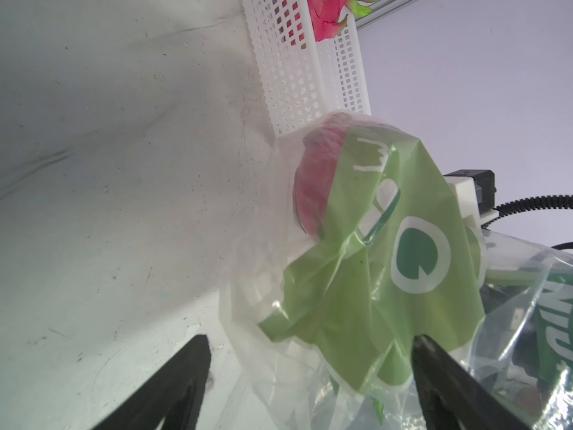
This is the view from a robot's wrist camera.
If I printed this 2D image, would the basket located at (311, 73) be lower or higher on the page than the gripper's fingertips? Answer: higher
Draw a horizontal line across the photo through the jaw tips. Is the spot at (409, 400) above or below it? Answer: below
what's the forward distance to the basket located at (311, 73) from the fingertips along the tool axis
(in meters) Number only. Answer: 0.263
